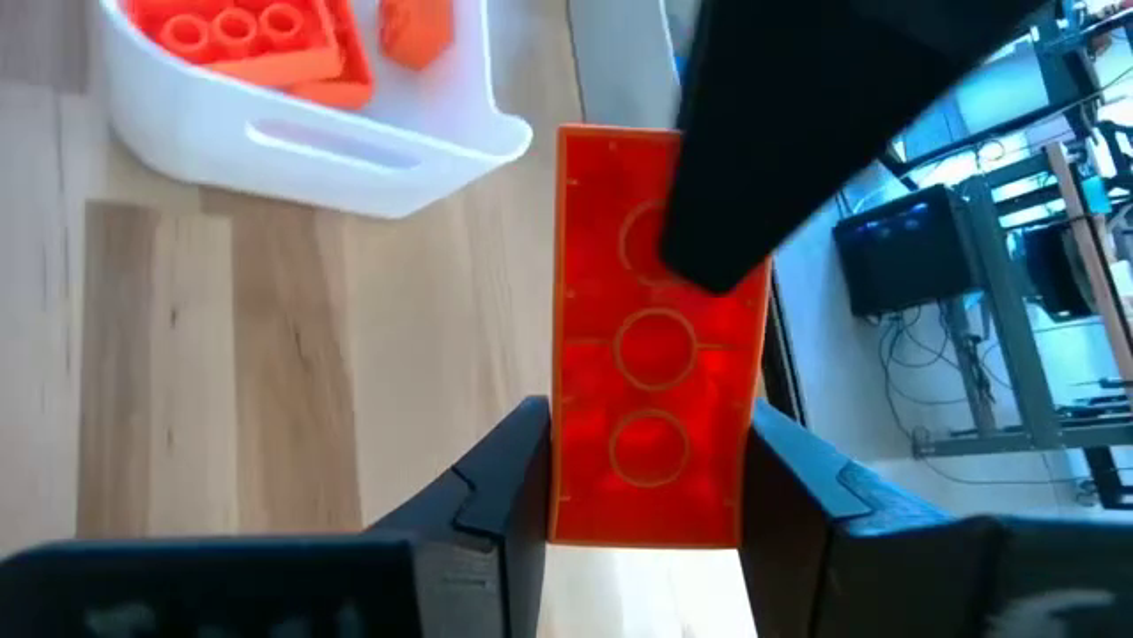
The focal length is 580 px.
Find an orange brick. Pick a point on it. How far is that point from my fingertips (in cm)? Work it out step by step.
Where the fingertips would meet: pixel (632, 417), depth ≈ 10.9 cm
Orange brick: pixel (654, 337), depth ≈ 8.4 cm
Forward = object depth − fingertip depth = 8.4 − 10.9 = -2.5 cm
Right of the fingertips ≈ 0.1 cm
Down from the fingertips ≈ -1.6 cm
Distance = √(forward² + right² + down²) = √((-2.5)² + 0.1² + (-1.6)²) = 3.0 cm
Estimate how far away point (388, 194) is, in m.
0.24
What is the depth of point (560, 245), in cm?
8.3
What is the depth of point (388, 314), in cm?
25.4
